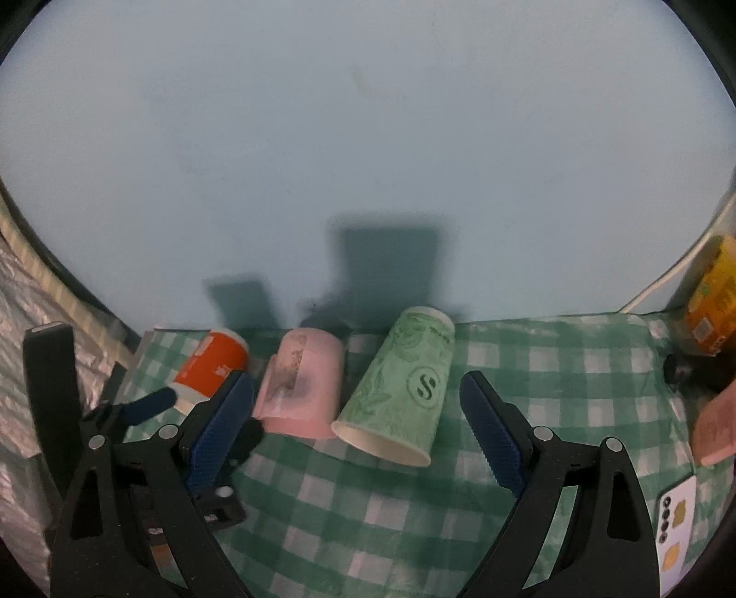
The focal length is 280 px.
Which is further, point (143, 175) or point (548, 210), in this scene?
point (143, 175)

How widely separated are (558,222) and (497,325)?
0.138 metres

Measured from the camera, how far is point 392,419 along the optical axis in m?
0.181

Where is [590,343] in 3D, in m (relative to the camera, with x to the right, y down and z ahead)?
(0.252, 0.048, 0.229)

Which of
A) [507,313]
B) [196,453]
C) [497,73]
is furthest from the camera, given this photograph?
[507,313]

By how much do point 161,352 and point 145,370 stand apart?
0.049 metres

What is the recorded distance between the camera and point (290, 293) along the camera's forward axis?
0.300 m

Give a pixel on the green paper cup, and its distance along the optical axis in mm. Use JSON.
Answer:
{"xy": [399, 391], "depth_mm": 196}

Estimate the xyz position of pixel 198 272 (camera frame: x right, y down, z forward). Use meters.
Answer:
(-0.186, -0.032, 0.295)

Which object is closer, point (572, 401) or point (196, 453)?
point (196, 453)

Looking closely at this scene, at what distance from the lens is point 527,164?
0.147 metres

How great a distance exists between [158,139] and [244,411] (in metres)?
0.219

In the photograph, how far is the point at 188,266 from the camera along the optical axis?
0.288 m

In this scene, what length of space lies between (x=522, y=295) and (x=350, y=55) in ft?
0.817

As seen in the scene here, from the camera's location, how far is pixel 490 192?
171mm

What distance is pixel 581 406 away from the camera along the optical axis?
19.8 centimetres

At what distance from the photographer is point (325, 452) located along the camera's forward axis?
0.250 meters

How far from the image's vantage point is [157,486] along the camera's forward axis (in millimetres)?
44

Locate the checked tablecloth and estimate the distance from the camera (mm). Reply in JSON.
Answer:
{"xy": [552, 368], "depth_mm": 233}
